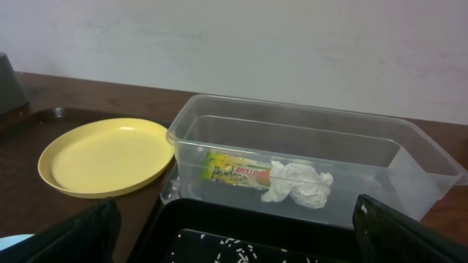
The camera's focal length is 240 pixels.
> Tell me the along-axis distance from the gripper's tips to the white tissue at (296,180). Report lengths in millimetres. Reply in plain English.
The white tissue at (296,180) is 141 mm ahead.
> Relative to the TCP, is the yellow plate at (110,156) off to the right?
no
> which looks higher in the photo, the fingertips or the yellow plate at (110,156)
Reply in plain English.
In the photo, the yellow plate at (110,156) appears higher than the fingertips.
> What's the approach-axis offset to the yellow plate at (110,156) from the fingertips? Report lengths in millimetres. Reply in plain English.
243 mm from the fingertips.
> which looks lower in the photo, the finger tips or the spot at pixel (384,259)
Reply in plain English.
The spot at pixel (384,259) is lower in the photo.
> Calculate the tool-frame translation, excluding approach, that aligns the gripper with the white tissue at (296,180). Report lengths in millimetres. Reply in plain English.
The gripper should go 69 mm right and 85 mm down.
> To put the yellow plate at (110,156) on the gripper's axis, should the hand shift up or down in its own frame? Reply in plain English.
Move down.
